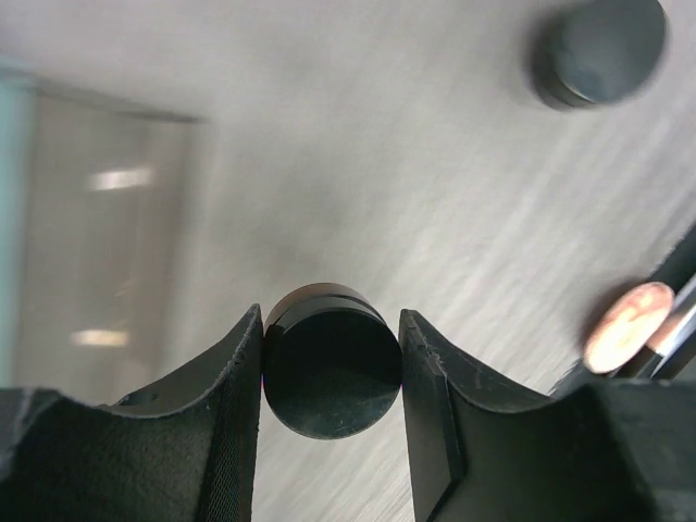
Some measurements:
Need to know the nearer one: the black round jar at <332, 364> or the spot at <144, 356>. the black round jar at <332, 364>
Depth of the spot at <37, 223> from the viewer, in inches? roughly 9 in
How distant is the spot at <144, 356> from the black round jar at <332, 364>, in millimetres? roughly 167 mm
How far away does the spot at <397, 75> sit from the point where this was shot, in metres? roughly 0.21 m
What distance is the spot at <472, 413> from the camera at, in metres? roughly 0.07 m
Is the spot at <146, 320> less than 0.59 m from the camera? yes
